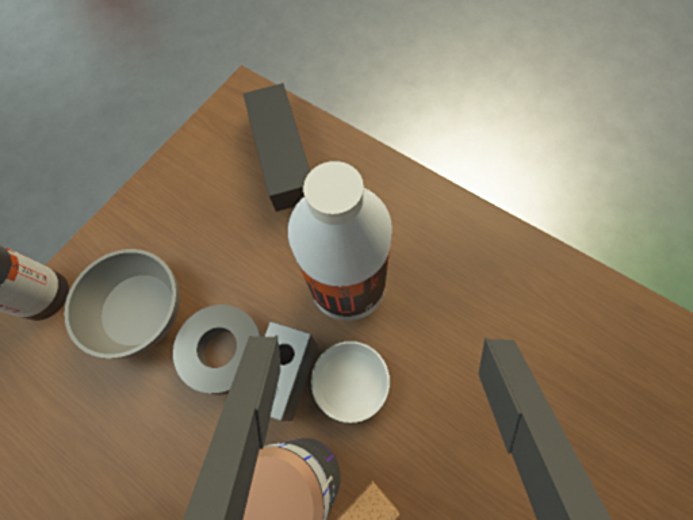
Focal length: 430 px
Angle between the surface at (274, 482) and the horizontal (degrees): 0
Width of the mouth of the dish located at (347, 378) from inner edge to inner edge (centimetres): 5.6
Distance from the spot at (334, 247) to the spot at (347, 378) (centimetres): 14.0
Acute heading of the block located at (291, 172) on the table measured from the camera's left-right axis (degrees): 74
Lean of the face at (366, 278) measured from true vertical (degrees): 1
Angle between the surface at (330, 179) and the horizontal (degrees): 0
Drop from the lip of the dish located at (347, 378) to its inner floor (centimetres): 1.3
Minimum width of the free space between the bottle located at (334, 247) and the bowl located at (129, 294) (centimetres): 10.3
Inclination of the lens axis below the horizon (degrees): 69
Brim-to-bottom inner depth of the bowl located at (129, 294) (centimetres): 2.7
